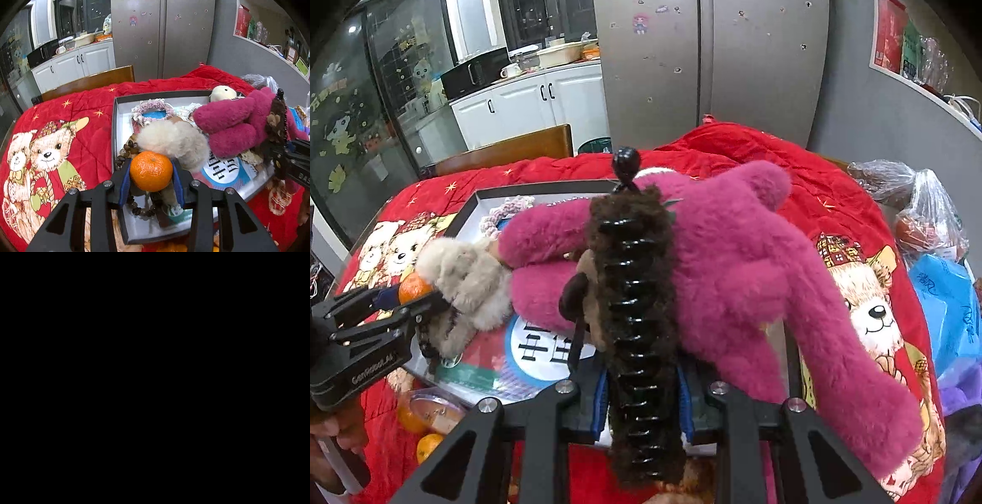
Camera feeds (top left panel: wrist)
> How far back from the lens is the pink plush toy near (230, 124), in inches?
About 5.1 in.
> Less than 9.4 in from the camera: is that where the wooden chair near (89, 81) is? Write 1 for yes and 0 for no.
0
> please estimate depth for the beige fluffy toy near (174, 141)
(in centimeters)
Its depth is about 10.2 cm.
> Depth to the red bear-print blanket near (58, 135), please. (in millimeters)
Close to 183 mm.
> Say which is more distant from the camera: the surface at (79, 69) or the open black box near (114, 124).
Farther: the surface at (79, 69)
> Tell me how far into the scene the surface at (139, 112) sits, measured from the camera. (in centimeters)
Looks like 19.9 cm.
